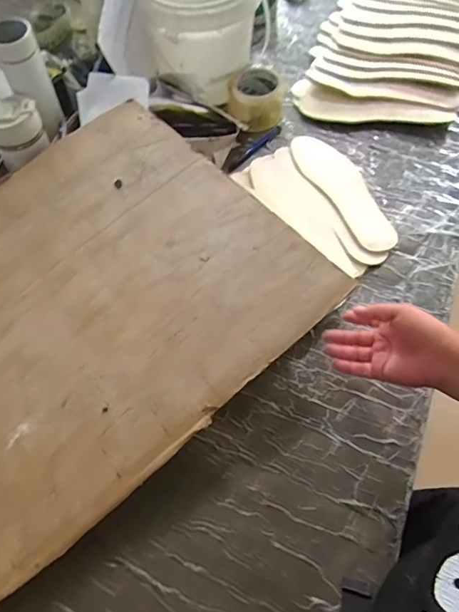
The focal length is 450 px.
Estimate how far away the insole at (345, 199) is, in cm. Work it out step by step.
Edge pixels: (300, 136), (393, 248)
Real size ≈ 24.7 cm
Size in the image = √((393 − 300)² + (248 − 136)²) = 146 px
Distance from the camera = focal length × real size / size in the image = 450 × 24.7 / 146 = 76.1 cm
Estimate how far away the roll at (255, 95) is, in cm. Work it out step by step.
Edge pixels: (255, 65), (255, 133)
Real size ≈ 12.6 cm
Size in the image = 133 − 65 = 68 px
Distance from the camera = focal length × real size / size in the image = 450 × 12.6 / 68 = 83.4 cm
